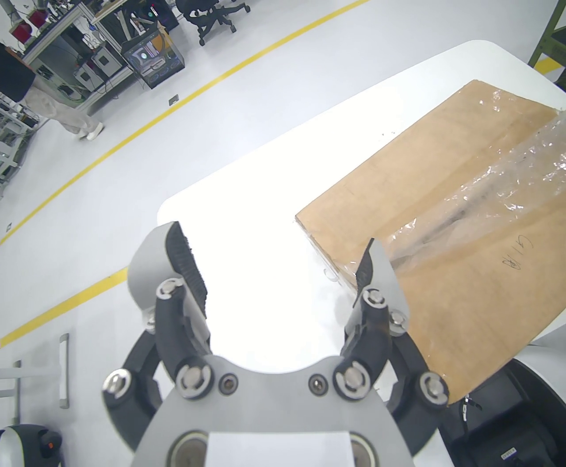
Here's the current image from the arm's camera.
measured depth of the point at (100,150): 2.2m
closer: the point at (181,266) or the point at (102,46): the point at (181,266)
farther of the point at (198,42) and the point at (304,55): the point at (198,42)
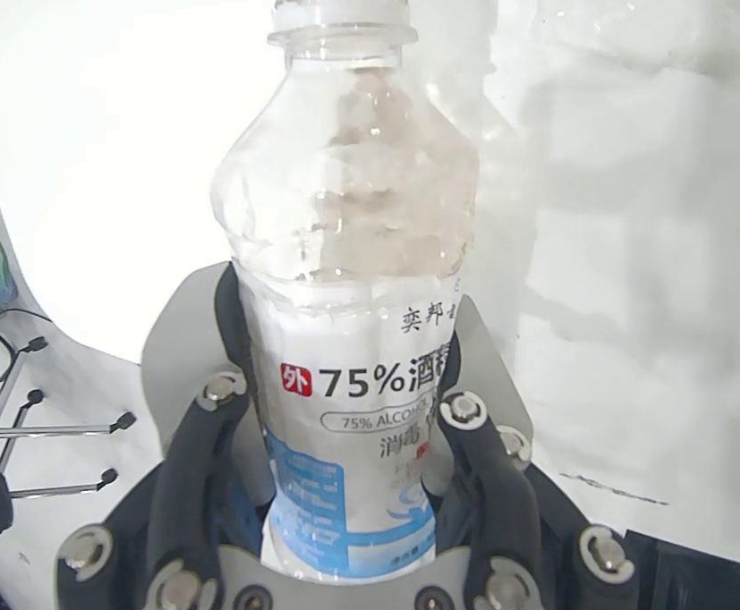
measured depth of the white-and-blue label seen at (349,426): 0.1m
closer: the point at (200,59) or the point at (311,485): the point at (311,485)
farther of the point at (80,444) and the point at (267,421): the point at (80,444)
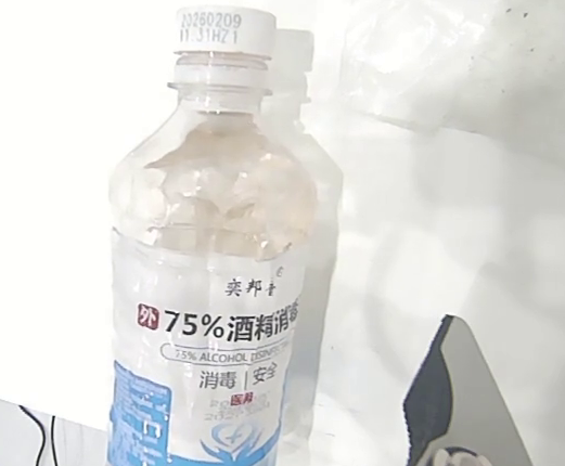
measured depth of the point at (511,195): 0.2m
closer: the point at (239,325) or the point at (129,7): the point at (239,325)
